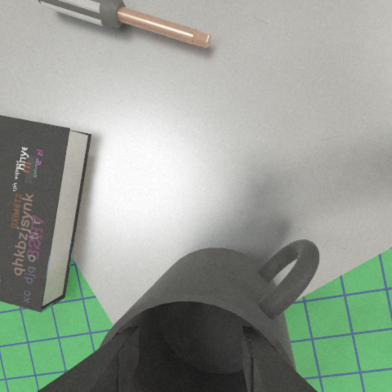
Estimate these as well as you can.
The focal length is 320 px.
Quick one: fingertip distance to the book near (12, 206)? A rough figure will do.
15 centimeters
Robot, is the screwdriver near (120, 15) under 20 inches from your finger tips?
Yes
